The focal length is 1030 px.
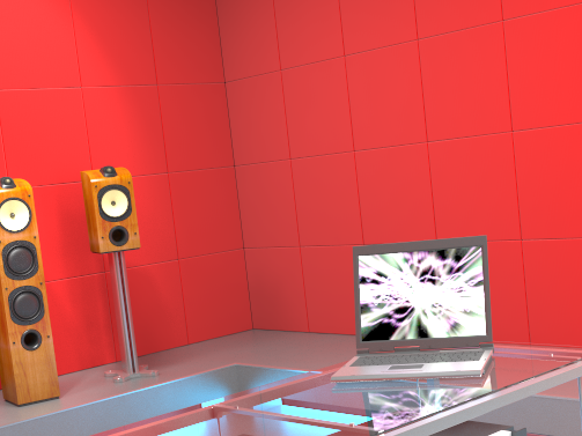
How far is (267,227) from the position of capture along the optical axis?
239 inches

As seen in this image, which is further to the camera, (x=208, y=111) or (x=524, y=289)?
(x=208, y=111)

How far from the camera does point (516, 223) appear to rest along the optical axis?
4785 mm

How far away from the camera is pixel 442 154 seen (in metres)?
5.06

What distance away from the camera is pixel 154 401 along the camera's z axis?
480 centimetres

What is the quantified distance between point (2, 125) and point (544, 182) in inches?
105

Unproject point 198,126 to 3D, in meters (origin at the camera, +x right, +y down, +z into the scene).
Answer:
(-0.54, -0.53, 6.05)

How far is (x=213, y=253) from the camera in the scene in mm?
6084

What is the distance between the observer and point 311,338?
18.7 ft

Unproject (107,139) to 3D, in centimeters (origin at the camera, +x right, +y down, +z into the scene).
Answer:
(-100, -43, 562)

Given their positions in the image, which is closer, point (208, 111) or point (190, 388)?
point (190, 388)

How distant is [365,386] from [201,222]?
3846 mm

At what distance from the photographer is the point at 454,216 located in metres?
5.05

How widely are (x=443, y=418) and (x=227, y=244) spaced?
4.23m

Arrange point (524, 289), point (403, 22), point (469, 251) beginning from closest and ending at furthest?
point (469, 251), point (524, 289), point (403, 22)

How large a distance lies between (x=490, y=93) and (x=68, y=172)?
7.27ft

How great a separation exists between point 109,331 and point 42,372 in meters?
0.89

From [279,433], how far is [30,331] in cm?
297

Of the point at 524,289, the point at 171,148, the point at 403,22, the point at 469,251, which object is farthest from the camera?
the point at 171,148

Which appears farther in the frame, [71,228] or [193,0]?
[193,0]

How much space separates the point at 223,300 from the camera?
612 centimetres

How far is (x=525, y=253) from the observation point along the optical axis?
4.76m

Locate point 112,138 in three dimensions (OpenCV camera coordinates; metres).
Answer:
(-0.98, -0.44, 5.64)
